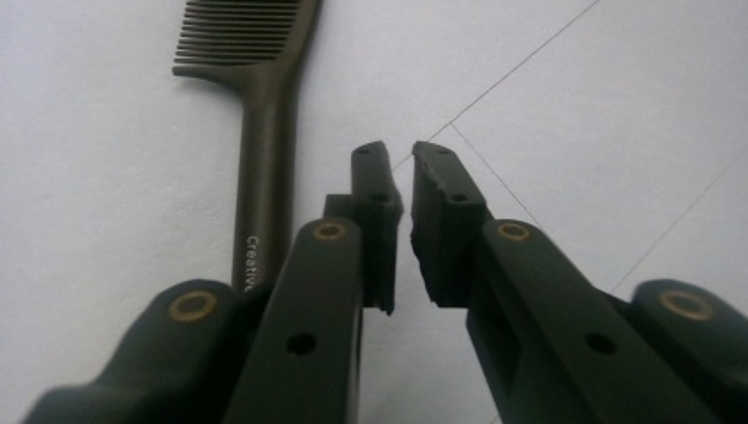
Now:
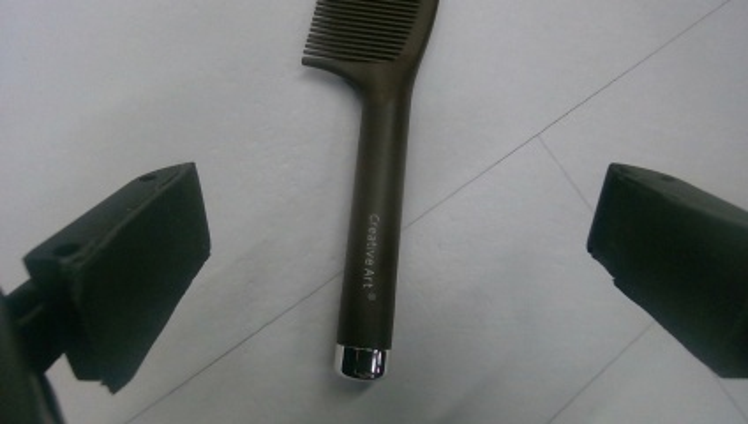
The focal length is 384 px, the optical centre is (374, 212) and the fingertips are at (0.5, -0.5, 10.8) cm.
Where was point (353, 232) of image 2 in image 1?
[236, 258]
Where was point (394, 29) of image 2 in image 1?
[274, 23]
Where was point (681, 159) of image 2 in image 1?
[614, 132]
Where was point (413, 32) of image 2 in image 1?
[296, 25]
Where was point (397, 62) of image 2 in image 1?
[279, 61]
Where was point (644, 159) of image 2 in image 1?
[573, 137]
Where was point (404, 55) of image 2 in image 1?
[287, 52]
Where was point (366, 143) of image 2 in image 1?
[247, 156]
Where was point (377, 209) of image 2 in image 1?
[257, 229]
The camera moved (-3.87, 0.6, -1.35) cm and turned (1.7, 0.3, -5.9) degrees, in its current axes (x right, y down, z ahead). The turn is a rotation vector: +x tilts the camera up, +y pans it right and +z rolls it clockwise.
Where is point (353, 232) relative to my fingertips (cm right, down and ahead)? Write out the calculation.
In image 1: (236, 258)
Lens distortion: small
Without the rotation = (236, 258) rotated by (-1.7, -0.3, 5.9) degrees = (229, 255)
Disparity in x = 229 - 353 = -124 px
Pixels from centre = 229 - 374 = -145 px
Depth = (focal length · move right - pixels from centre · move ahead) / disparity = (384 · (-3.87) - (-145) · (-1.35)) / (-124) = (-1486.08 - 195.75) / (-124) = -1681.83 / (-124) = 13.6 cm
Right of the camera = (x - centre x) · depth / focal length = (353 - 374) · 13.6 / 384 = -0.7 cm
Down from the camera = (y - centre y) · depth / focal length = (232 - 212) · 13.6 / 384 = 0.7 cm
Offset = (right, down, depth) - fingertips = (-0.7, 0.7, 13.6) - (0.5, -0.5, 10.8) = (-1.2, 1.2, 2.8) cm
Between the fingers? no
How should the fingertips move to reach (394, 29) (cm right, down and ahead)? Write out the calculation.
In image 1: (274, 23)
Lens distortion: small
Without the rotation = (274, 23) rotated by (-1.7, -0.3, 5.9) degrees = (292, 28)
Disparity in x = 292 - 394 = -102 px
Pixels from centre = 292 - 374 = -82 px
Depth = (focal length · move right - pixels from centre · move ahead) / disparity = (384 · (-3.87) - (-82) · (-1.35)) / (-102) = (-1486.08 - 110.7) / (-102) = -1596.78 / (-102) = 15.7 cm
Right of the camera = (x - centre x) · depth / focal length = (394 - 374) · 15.7 / 384 = 0.8 cm
Down from the camera = (y - centre y) · depth / focal length = (29 - 212) · 15.7 / 384 = -7.5 cm
Offset = (right, down, depth) - fingertips = (0.8, -7.5, 15.7) - (0.5, -0.5, 10.8) = (0.3, -7.0, 4.9) cm
Between the fingers? no
